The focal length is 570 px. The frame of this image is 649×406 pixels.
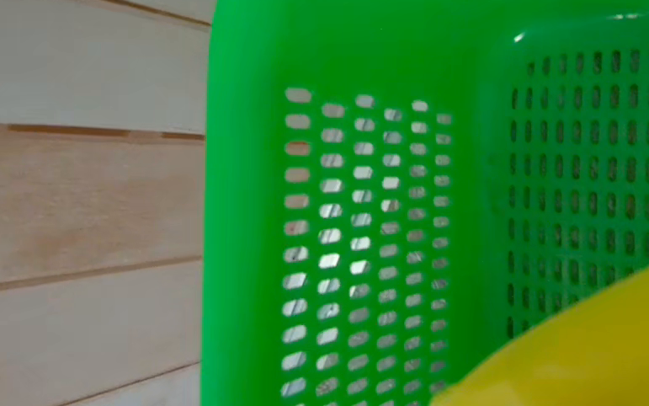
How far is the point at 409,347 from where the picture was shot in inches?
8.35

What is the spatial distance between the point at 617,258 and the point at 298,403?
0.112 meters

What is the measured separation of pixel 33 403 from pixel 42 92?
0.148m

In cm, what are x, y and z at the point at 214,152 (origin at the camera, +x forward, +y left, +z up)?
(16.8, 2.7, 1.3)

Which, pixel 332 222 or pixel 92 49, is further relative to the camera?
pixel 92 49

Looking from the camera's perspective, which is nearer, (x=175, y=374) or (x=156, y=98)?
(x=156, y=98)

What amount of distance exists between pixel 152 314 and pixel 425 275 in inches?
6.60

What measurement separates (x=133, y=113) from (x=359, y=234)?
11.8cm

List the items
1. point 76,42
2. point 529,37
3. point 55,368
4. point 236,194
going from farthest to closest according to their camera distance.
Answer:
point 55,368 → point 76,42 → point 529,37 → point 236,194

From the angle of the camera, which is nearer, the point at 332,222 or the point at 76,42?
the point at 332,222

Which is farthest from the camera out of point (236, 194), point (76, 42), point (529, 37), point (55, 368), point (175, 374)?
point (175, 374)

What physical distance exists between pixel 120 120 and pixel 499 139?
152 mm

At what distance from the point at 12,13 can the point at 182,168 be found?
0.091 meters

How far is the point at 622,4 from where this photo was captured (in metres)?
0.166

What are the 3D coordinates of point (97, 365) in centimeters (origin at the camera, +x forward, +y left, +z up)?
(32.7, 10.1, -7.1)

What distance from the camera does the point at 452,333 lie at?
0.720ft

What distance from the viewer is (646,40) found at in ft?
0.543

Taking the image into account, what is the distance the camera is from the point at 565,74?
18.9cm

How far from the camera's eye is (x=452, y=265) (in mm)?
217

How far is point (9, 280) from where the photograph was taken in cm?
27.3

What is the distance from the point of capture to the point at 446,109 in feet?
0.678

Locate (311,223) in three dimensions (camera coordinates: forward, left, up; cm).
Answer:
(18.1, 0.2, -0.5)

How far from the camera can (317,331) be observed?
7.42 inches
